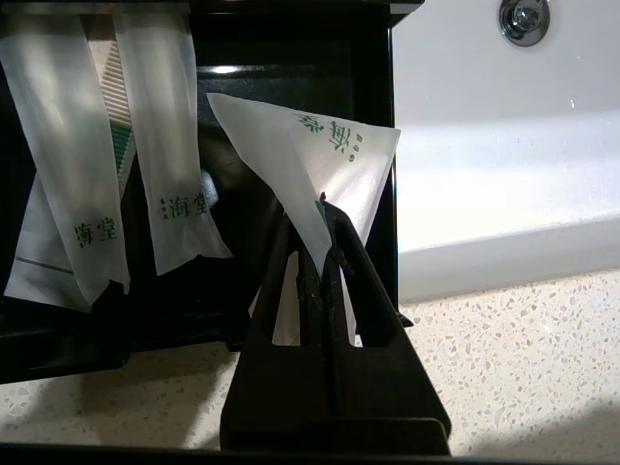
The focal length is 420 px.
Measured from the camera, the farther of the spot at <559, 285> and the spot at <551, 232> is the spot at <551, 232>.
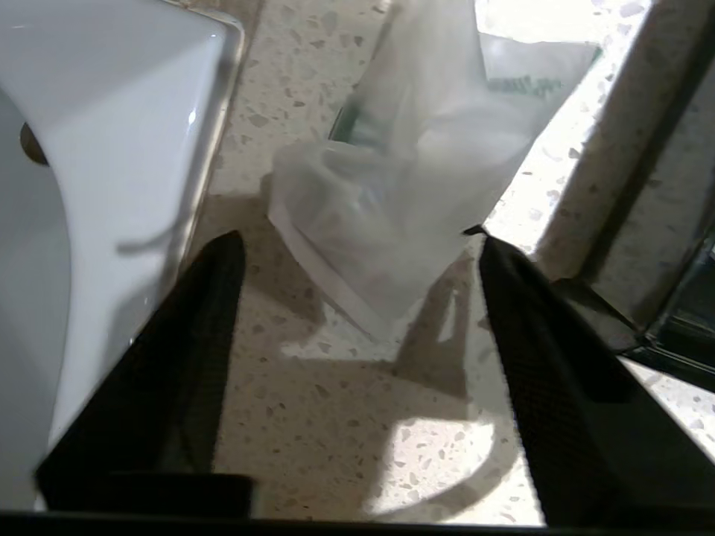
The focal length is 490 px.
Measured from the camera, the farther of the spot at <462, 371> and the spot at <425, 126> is the spot at <462, 371>.
